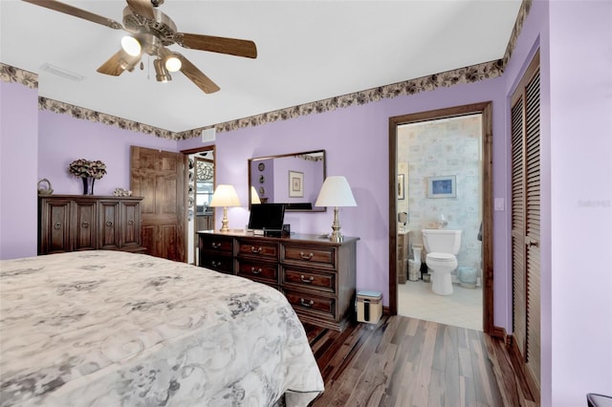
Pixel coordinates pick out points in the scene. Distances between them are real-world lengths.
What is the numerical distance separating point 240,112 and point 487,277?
3.31m

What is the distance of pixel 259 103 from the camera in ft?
10.7

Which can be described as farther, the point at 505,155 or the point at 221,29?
the point at 505,155

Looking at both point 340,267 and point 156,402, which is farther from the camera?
point 340,267

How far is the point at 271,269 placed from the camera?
2871 millimetres

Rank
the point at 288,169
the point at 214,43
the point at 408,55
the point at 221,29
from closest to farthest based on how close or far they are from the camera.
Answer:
the point at 214,43
the point at 221,29
the point at 408,55
the point at 288,169

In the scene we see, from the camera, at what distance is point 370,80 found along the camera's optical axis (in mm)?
2697

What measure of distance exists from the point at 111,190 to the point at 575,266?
4.66 m

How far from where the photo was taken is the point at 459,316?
280cm

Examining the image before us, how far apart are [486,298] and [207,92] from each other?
9.58 feet

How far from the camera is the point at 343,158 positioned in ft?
9.96

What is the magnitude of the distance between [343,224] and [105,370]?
2538mm

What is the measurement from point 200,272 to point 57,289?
0.60 metres

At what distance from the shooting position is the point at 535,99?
62.0 inches

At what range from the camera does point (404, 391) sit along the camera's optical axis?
1.68 meters

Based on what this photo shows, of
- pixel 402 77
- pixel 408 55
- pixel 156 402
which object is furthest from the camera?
pixel 402 77

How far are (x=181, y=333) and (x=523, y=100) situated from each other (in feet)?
7.66

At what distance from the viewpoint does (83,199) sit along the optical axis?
304 centimetres

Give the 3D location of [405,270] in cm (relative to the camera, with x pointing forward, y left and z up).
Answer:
(414, -153, -103)

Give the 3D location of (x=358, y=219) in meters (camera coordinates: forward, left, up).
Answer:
(2.95, -0.57, -0.17)

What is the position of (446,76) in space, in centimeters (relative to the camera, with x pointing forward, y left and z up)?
(255, -132, 119)

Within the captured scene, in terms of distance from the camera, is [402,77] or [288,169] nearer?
[402,77]

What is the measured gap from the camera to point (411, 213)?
14.7 feet
